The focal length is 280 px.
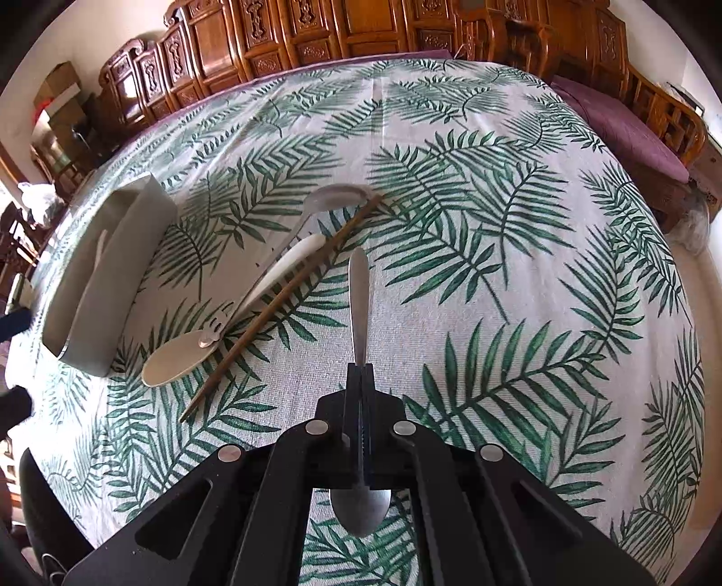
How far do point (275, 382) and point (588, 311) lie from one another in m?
0.197

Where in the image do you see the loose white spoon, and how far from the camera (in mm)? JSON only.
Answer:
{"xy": [181, 356], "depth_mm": 150}

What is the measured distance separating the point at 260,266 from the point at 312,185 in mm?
84

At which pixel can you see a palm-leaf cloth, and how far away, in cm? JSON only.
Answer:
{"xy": [497, 293], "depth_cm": 14.9}

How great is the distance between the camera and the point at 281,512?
47 millimetres

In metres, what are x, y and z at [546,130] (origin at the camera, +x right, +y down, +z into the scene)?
(0.218, -0.203, 0.222)

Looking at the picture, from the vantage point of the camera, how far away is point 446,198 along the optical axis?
0.188 m

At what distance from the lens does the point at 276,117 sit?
0.308m

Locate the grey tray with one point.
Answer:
[113, 253]

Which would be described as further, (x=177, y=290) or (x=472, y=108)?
(x=472, y=108)

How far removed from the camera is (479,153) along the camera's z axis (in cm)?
20.9

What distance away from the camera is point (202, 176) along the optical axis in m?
0.268

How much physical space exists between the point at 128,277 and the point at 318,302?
7.53 inches

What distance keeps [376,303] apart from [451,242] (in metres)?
0.064

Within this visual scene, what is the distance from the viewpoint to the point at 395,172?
0.208 m

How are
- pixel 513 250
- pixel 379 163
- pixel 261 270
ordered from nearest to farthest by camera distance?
pixel 513 250 → pixel 261 270 → pixel 379 163

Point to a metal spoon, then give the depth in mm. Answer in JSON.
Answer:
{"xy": [359, 298], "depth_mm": 139}

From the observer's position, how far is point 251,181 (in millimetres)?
237

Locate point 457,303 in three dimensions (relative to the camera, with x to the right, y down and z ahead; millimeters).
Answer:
(56, 0, 150)

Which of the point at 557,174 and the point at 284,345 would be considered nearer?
the point at 284,345

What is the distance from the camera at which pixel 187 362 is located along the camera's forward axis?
0.486ft
